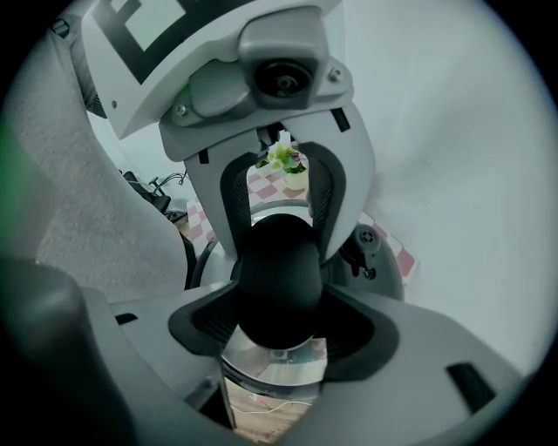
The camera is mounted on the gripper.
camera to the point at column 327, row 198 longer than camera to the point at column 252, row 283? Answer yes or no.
Yes.
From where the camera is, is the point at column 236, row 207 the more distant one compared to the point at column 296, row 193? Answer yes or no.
No.
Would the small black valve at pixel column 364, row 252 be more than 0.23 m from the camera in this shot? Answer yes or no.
No.
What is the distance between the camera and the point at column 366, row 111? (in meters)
0.424
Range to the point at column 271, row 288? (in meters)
0.075
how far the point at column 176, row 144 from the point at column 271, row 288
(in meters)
0.113
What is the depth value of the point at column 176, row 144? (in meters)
0.068
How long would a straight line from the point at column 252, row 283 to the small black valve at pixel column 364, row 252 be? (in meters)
0.090
